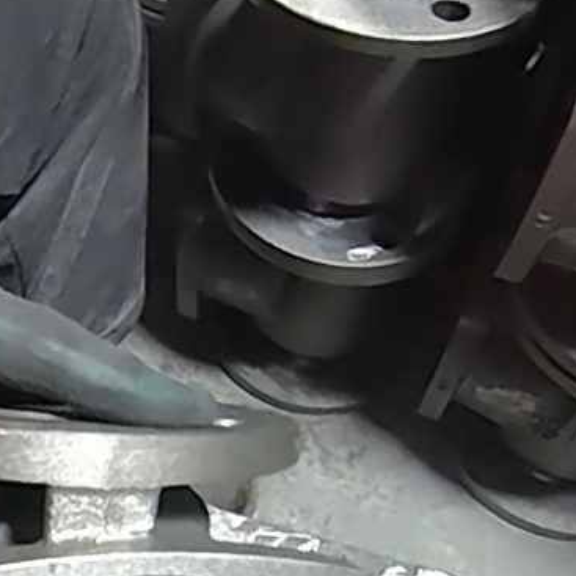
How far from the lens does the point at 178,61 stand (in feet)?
1.792

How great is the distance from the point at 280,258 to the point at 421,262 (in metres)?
0.090

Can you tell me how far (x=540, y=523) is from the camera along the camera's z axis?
2.322 feet

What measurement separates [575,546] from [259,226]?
0.348 metres

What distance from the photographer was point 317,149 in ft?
1.798

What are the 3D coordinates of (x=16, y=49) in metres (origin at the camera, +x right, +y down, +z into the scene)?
(-0.099, -0.088, 0.324)

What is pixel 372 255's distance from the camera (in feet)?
1.868

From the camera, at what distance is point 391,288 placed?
0.600 metres

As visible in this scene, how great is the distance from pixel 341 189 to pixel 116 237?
0.485 feet

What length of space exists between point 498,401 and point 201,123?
278mm

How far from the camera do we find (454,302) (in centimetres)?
59.5

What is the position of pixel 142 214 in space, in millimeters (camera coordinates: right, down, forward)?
(-85, -43, 523)

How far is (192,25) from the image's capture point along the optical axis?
0.519 m

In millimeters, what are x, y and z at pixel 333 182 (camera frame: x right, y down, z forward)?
(27, -65, 572)

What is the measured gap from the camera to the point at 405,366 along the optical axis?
2.217 ft

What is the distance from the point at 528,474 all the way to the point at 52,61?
0.522m

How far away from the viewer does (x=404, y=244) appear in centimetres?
57.2
